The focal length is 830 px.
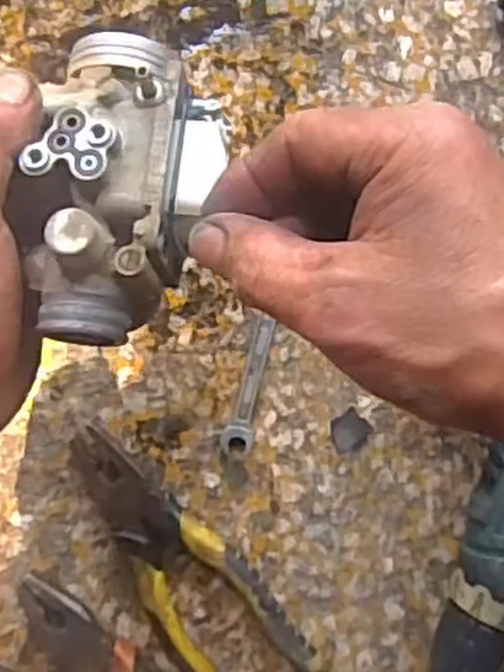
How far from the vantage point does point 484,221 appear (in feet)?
0.688

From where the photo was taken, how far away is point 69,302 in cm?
28.3

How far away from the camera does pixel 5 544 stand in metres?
0.527

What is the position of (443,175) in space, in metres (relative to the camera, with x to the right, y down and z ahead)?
(0.049, -0.042, 0.210)

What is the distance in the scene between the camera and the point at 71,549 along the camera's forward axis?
1.733ft

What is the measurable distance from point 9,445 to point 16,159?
28.7 centimetres

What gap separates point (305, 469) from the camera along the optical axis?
0.530 meters

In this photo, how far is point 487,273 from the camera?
208mm

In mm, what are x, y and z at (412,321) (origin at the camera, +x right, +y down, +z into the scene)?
(40, -5, 210)

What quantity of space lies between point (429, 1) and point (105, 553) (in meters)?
0.393

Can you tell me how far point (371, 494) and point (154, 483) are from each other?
13.2cm

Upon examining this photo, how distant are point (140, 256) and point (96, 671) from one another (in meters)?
0.328

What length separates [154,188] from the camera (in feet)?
0.895

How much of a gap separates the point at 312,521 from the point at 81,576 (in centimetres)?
14.0

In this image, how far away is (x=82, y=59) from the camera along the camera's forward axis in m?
0.296

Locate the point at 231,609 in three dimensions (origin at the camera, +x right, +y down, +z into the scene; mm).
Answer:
(-11, 157, 538)

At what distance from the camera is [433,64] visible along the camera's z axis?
0.506 m
